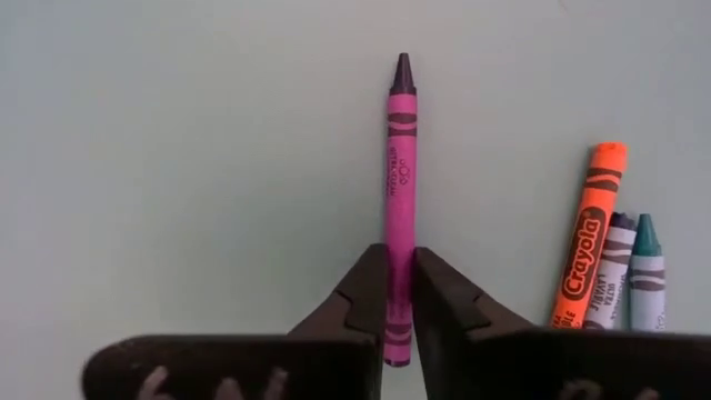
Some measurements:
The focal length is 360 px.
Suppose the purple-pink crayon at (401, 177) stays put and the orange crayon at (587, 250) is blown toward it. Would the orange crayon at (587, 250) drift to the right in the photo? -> no
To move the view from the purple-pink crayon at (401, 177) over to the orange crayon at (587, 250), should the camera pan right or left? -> right
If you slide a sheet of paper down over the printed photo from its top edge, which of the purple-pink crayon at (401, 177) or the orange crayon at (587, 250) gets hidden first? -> the purple-pink crayon
